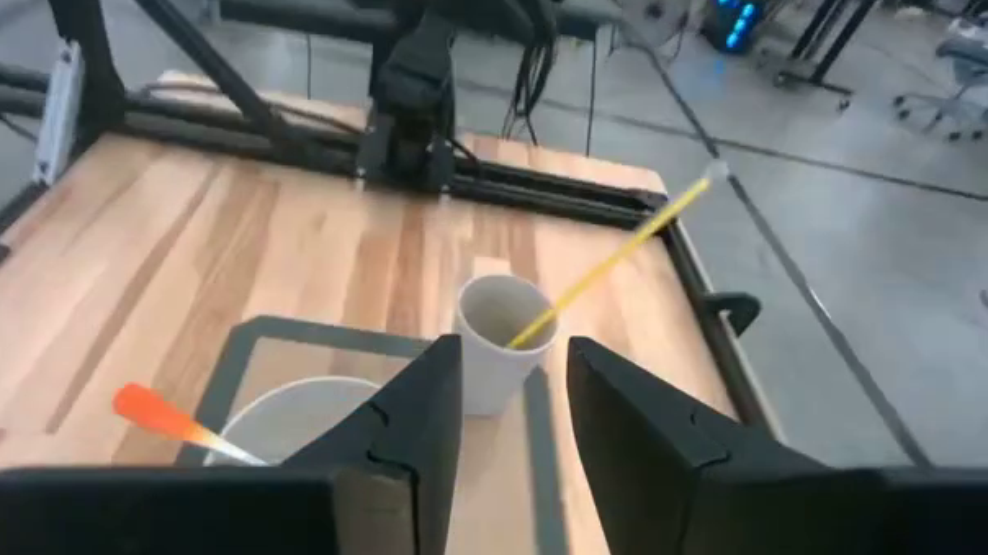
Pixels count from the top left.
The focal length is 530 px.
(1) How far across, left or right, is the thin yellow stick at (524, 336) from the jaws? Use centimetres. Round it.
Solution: 4 centimetres right
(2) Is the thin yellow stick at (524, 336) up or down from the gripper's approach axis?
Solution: down
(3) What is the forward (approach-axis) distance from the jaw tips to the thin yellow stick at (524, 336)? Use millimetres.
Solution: 291 millimetres
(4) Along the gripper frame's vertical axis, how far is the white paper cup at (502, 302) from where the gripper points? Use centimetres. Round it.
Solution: 13 centimetres down
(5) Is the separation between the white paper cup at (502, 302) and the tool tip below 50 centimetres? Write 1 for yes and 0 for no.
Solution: 1
